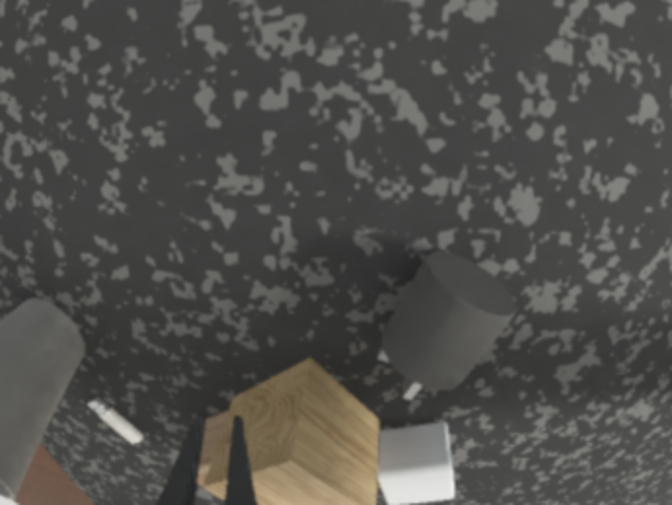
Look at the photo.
[request] what is distance of the plug at 445,322 to the camera
Write numbers in words.
[reply] thirteen centimetres
[request] Find the distance between the USB stick at 115,420 and the camera. Write numbers in words.
[reply] twenty-three centimetres
[request] Could you estimate how far the cup at 0,394 is from the camera? Write numbers in words.
[reply] thirteen centimetres
[request] What's the range from the camera to the block at 304,449? Write numbers in words.
[reply] fifteen centimetres
[request] Guess how far the spot at 326,149 is from the lens. Write numbers in words.
[reply] fourteen centimetres
[request] I'm wondering how far the spot at 634,92 is from the block at 304,449. Write numbers in words.
[reply] twenty centimetres
[request] What's the depth of the spot at 332,45 in this frame? Write numbers in words.
[reply] twelve centimetres
